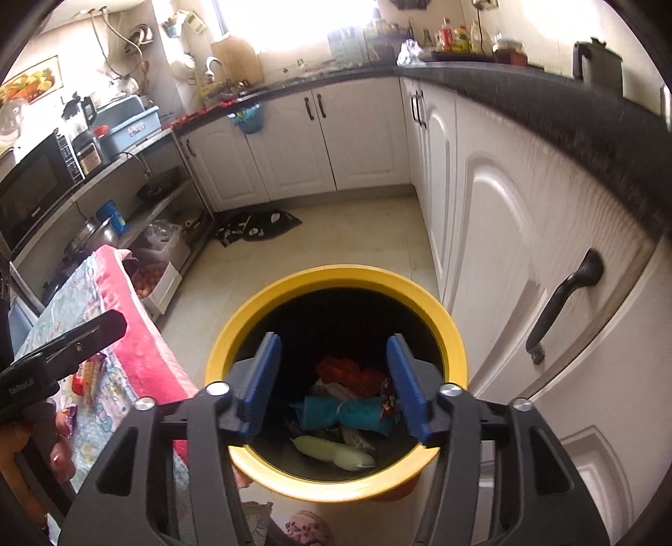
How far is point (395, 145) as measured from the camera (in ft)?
3.719

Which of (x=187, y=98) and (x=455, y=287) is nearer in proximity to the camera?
(x=455, y=287)

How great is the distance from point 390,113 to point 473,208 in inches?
36.57

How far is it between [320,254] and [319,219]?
291mm

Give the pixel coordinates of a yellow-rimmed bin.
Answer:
[336, 275]

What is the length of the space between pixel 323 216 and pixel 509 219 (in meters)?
1.237

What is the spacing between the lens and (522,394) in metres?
0.188

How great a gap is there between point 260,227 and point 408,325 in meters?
1.297

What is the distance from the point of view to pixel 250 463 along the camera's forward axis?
173 mm

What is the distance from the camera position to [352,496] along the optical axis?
142 millimetres

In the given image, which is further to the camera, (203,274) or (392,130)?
(203,274)

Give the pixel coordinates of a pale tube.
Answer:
(336, 452)

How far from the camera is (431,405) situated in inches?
2.77

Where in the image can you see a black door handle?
(560, 300)

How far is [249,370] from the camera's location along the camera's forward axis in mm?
86

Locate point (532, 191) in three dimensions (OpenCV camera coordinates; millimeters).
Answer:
(175, -74, 168)

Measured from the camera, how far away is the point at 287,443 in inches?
12.93

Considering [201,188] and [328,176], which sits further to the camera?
[201,188]

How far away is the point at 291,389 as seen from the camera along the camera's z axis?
0.380 meters

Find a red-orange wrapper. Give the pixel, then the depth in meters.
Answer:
(349, 372), 0.402 meters

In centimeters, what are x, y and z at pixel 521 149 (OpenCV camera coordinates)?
(17.2, -11.6, 16.9)

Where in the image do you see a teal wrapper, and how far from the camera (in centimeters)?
[349, 412], 36.5 centimeters
